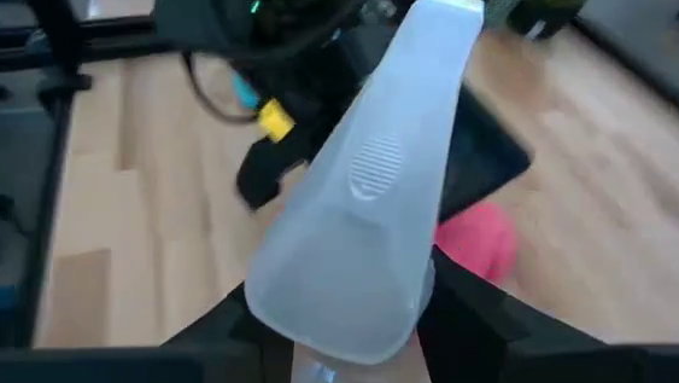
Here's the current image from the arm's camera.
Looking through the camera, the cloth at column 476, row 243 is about 34 cm away.
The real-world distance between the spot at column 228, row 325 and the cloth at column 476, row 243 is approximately 31 cm.
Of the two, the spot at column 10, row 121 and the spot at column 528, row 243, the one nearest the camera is the spot at column 528, row 243.
